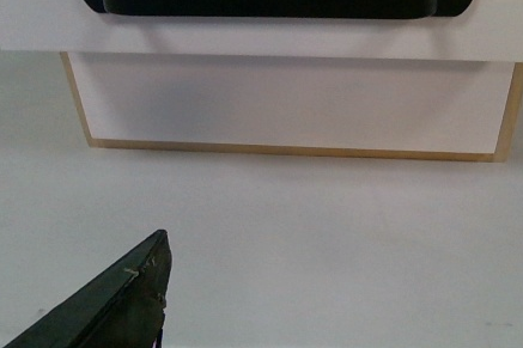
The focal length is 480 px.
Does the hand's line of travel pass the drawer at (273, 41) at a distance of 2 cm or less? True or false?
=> false
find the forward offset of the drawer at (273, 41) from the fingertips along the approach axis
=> 18.4 cm
